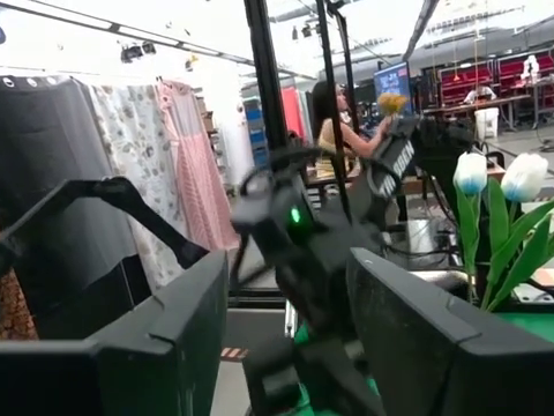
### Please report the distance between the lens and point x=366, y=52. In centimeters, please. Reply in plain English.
Point x=366, y=52 lies at roughly 503.2 centimeters from the camera.

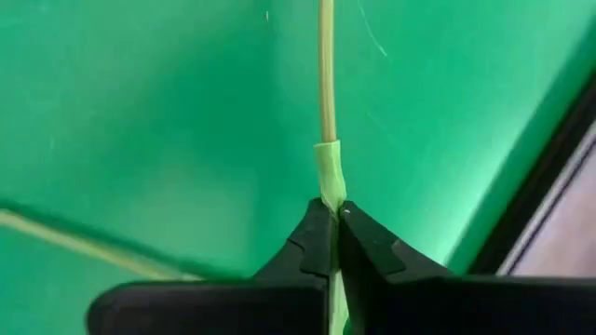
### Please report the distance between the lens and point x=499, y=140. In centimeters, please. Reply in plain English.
Point x=499, y=140 lies at roughly 19.4 centimeters from the camera.

